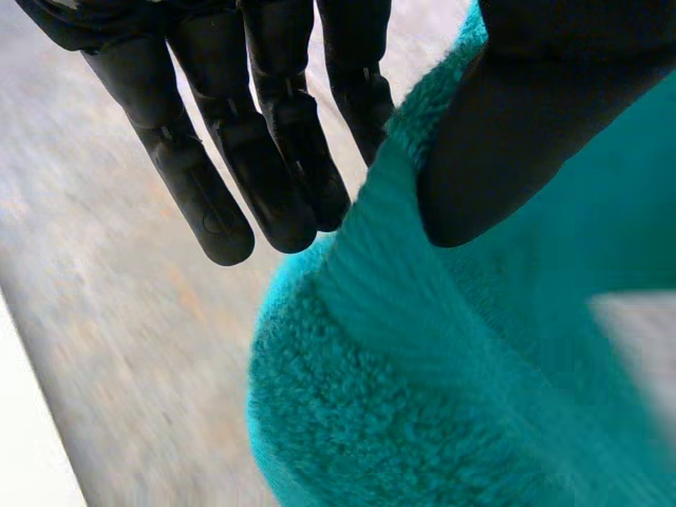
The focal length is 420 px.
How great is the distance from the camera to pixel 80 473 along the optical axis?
511mm

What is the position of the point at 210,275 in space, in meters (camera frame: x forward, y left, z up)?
(0.583, 0.180, -0.025)

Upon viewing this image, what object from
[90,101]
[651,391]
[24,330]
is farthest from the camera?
[90,101]

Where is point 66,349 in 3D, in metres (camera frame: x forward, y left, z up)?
(0.566, 0.376, -0.127)

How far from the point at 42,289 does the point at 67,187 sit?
0.548ft

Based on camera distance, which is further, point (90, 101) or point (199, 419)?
point (90, 101)

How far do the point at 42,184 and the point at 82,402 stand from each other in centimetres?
35.7

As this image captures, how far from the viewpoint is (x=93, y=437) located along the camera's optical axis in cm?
52.5

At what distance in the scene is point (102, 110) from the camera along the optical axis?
27.37 inches

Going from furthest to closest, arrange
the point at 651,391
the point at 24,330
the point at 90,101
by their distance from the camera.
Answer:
1. the point at 90,101
2. the point at 24,330
3. the point at 651,391

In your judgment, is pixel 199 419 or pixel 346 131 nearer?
pixel 199 419

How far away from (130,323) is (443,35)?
2.179 ft

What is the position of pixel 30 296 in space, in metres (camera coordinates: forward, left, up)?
(0.597, 0.449, -0.057)

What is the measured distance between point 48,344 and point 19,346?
0.033 m

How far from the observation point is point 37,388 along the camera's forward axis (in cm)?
54.2

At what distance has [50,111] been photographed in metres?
0.703

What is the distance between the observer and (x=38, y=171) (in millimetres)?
665

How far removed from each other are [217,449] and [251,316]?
6.63 inches

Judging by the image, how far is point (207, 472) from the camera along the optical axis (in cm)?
49.9

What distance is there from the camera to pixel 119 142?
2.202ft

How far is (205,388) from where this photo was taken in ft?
1.747

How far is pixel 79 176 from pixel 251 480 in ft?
1.731

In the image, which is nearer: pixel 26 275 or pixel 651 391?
pixel 651 391
